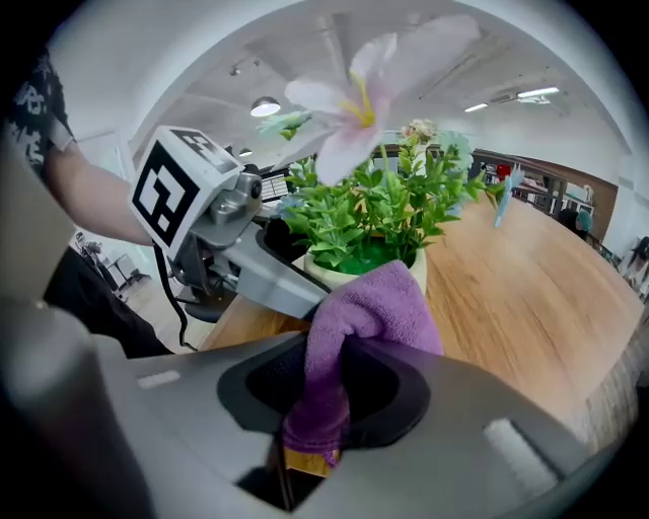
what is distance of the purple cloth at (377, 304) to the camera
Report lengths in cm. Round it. about 9 cm
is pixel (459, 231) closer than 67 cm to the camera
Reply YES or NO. YES
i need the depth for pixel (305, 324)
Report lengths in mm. about 165 mm
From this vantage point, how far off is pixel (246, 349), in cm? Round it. about 6 cm
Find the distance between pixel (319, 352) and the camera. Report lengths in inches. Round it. about 3 in
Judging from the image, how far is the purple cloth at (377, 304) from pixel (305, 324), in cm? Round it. about 11 cm
